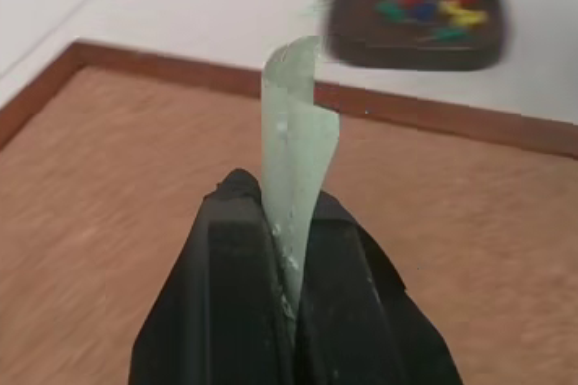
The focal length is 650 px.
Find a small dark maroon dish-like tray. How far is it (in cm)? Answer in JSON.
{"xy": [398, 17], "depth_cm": 32.8}
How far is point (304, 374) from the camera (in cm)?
6.2
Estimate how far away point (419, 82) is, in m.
0.30
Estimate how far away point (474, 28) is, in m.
0.31
